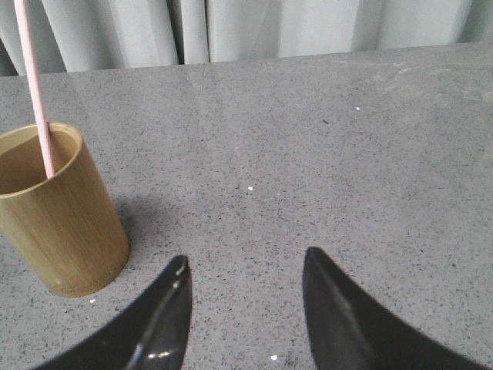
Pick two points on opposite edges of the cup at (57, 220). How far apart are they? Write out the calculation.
Actual size ~ 14.6 cm
Edge pixels: (19, 128), (88, 293)
Apparent size = sqrt((88 - 19)**2 + (293 - 128)**2) = 179 px
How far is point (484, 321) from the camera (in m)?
0.294
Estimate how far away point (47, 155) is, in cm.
29.2
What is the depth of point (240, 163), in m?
0.445
